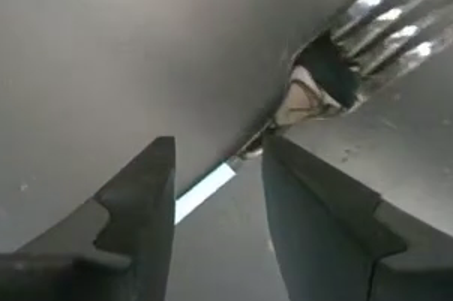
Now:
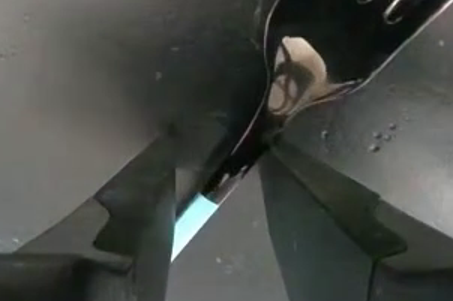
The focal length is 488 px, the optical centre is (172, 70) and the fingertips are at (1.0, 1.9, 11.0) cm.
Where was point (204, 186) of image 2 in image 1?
[230, 156]
